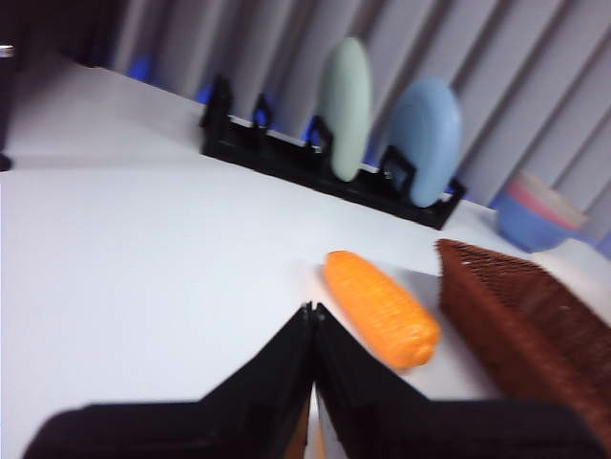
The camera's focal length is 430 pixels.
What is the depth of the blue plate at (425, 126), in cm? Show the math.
Actual span ≈ 18.7 cm
Edges: (424, 78), (424, 207)
Span in pixels = 207 − 78 = 129 px
Depth = focal length × actual span ÷ span in pixels = 430 × 18.7 ÷ 129 = 62.3 cm
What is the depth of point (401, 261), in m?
0.533
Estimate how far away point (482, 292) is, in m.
0.397
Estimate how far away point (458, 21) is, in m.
0.767
